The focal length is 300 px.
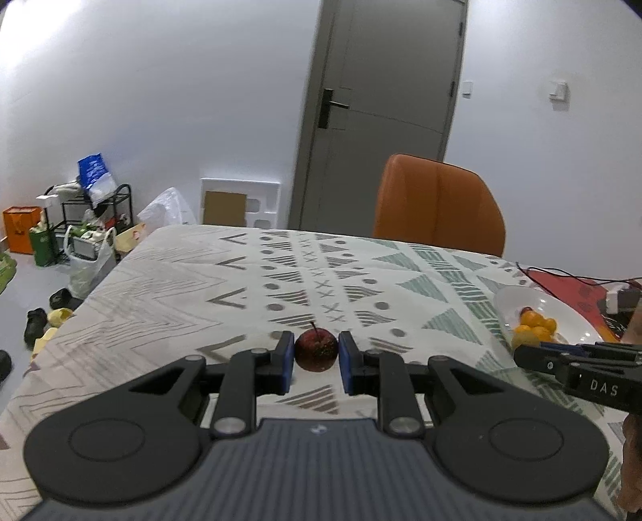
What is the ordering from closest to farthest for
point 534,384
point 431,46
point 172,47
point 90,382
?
point 90,382 → point 534,384 → point 172,47 → point 431,46

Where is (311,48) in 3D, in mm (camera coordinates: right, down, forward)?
(-34, -1190, 1301)

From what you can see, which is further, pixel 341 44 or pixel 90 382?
pixel 341 44

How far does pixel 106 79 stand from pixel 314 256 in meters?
1.82

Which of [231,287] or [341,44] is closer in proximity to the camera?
[231,287]

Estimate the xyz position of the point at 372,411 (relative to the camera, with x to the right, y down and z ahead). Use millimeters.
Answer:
(44, 115, 216)

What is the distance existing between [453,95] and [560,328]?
1.68 m

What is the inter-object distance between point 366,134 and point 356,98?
0.22m

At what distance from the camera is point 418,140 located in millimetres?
1612

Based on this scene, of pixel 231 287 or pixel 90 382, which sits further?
pixel 231 287

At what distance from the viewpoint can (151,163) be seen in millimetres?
1476

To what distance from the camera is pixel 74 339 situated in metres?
0.21

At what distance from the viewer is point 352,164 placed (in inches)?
64.69

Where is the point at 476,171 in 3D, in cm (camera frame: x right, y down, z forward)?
(83.8, -50.9, 136.4)

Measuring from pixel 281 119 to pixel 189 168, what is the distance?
58.8cm

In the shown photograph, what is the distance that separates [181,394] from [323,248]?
0.42 metres

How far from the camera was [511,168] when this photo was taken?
110.0 cm

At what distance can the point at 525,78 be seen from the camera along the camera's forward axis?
897 mm

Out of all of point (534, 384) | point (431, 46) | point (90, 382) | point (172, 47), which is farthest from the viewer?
point (431, 46)

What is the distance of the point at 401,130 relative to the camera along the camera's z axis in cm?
157.7

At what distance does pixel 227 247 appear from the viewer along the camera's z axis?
43.0 centimetres

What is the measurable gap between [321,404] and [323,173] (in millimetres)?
1576

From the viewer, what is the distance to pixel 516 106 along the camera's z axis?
1005 millimetres
